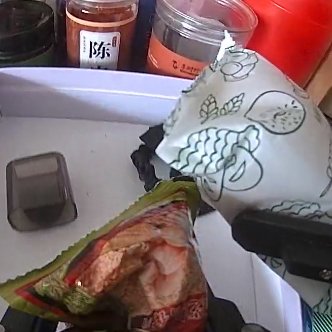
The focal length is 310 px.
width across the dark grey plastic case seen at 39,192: 1.8 inches.
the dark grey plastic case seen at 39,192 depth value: 8.0 inches.
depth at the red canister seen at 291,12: 8.0 inches.
